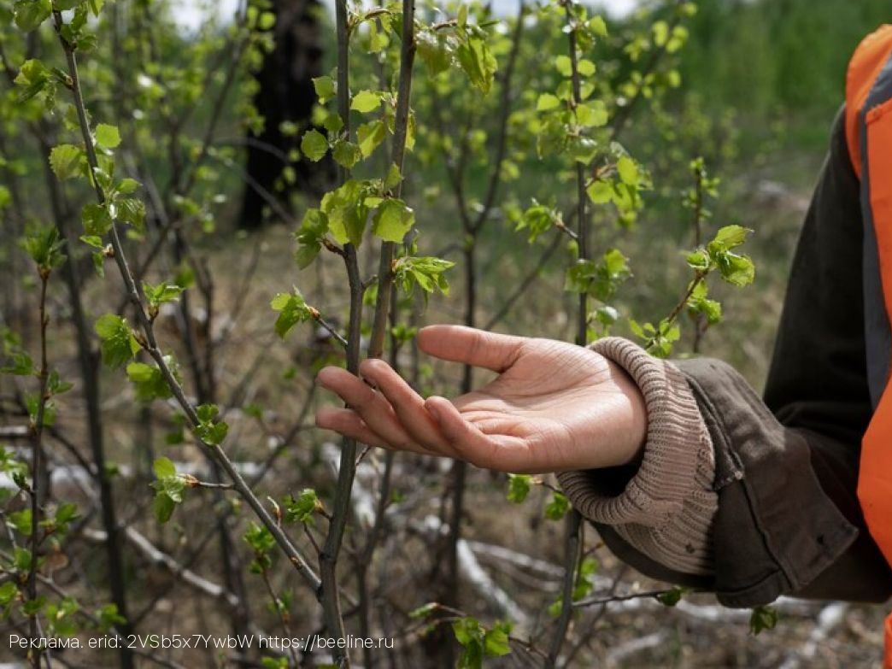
Operator: gripper aperture needed for the beige knit cuff? In cm, please. Number only.
Robot: 7.9
Operator: What's the camera depth reading for the beige knit cuff? In cm, please. Number only.
Robot: 72.0
